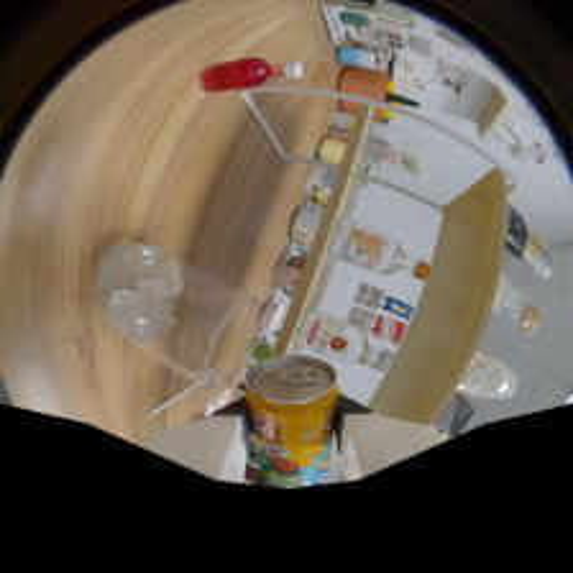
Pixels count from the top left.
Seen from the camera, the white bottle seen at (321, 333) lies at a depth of 0.193m.
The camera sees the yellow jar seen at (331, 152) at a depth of 0.539m.
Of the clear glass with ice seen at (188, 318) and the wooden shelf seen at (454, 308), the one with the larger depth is the wooden shelf.
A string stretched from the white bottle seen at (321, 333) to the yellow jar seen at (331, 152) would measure 0.556m.
